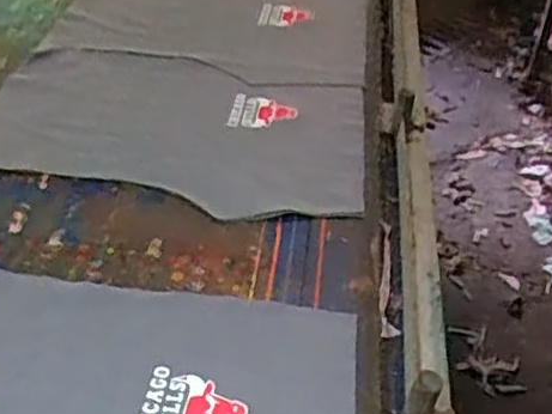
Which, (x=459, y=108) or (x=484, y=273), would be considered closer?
(x=484, y=273)

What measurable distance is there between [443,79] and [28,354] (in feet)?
7.798

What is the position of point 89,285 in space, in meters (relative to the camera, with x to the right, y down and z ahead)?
(-0.175, 0.074, 0.705)

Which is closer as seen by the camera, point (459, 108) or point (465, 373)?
point (465, 373)

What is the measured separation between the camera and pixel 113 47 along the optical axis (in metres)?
1.103

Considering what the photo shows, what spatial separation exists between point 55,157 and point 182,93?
7.77 inches

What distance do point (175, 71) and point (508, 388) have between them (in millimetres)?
1147

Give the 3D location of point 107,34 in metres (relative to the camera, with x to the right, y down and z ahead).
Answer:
(-0.247, -0.252, 1.122)

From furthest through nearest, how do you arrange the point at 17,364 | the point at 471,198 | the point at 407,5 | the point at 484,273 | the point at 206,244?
1. the point at 471,198
2. the point at 484,273
3. the point at 407,5
4. the point at 206,244
5. the point at 17,364

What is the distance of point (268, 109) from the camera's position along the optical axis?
3.165 feet

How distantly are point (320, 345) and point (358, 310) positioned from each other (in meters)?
0.065

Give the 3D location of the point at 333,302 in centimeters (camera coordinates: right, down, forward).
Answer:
(5.4, 9.0, 70.7)

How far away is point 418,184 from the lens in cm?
89.7

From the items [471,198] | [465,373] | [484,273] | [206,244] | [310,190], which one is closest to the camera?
[206,244]

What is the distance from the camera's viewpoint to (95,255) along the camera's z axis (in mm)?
750

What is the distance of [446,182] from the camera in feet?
7.920

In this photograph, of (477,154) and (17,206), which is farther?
(477,154)

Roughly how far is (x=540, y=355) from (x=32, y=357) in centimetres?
147.9

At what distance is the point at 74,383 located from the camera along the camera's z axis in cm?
62.5

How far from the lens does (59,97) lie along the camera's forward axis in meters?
0.967

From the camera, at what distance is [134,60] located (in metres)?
1.078

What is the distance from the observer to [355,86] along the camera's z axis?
1.040 m

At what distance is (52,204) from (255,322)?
280 mm
